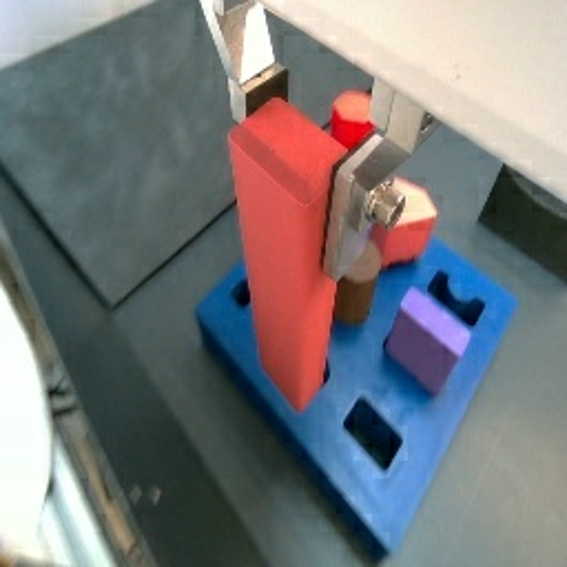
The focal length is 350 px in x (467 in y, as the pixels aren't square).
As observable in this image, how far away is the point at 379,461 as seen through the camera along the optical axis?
1.035 ft

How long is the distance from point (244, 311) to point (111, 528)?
0.193 m

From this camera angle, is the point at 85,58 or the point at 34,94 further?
the point at 85,58

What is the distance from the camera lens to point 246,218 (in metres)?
0.145

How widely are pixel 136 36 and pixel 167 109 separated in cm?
6.8

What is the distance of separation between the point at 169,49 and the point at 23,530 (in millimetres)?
410

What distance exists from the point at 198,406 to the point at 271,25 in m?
0.411

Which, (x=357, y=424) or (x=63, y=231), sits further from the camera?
(x=63, y=231)

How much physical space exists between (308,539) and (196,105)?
1.285ft

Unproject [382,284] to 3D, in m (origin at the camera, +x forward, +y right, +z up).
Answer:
(0.353, 0.107, 0.001)

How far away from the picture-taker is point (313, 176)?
114mm

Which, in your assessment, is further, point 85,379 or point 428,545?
point 428,545

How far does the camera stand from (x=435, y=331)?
0.267 metres

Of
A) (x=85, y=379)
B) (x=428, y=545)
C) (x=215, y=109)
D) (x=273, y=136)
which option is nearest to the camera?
(x=273, y=136)

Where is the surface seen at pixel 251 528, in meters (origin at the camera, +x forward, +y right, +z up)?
(0.295, -0.022, -0.156)

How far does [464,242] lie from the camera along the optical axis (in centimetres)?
44.7

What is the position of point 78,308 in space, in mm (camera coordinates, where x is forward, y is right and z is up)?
(303, -175, -15)

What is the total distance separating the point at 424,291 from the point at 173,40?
0.370 meters

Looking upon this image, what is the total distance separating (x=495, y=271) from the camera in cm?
42.4

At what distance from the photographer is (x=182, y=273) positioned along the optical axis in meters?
0.426

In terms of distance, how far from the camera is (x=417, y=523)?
0.967 feet

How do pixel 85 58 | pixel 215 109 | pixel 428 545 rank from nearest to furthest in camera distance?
pixel 428 545 → pixel 85 58 → pixel 215 109

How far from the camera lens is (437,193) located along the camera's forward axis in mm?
491
